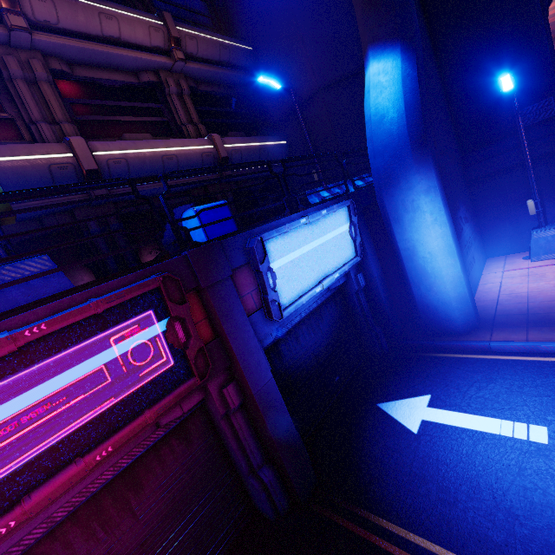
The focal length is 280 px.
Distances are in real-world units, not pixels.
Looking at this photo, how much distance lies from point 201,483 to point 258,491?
988 mm

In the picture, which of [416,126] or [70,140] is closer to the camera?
[416,126]

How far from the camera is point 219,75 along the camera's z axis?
1285cm

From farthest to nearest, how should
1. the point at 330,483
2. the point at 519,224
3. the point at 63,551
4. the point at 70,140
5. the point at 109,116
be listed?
the point at 519,224
the point at 109,116
the point at 70,140
the point at 330,483
the point at 63,551

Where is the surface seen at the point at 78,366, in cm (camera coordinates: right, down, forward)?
(-203, 91, 283)

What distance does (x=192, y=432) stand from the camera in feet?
15.1

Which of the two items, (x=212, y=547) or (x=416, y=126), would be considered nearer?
(x=212, y=547)

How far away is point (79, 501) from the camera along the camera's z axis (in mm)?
3416

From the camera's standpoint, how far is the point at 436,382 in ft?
21.4

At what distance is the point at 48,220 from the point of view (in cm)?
802

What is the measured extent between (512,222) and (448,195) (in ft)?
14.3

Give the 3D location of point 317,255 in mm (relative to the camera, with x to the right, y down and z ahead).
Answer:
(876, -480, 6027)

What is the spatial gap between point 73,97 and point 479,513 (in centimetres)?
1434

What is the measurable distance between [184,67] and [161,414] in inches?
521

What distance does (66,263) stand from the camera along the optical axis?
8.36m

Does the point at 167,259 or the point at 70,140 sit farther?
the point at 70,140

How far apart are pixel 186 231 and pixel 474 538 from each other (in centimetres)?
583

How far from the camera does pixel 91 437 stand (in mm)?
2924

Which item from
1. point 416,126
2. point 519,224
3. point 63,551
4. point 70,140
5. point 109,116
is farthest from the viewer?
point 519,224

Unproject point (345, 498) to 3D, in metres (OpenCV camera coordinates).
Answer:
(1.17, 3.81, 4.79)

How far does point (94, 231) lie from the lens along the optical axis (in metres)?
8.52

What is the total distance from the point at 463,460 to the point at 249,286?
4.67m

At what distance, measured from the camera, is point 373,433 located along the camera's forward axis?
5.85 m
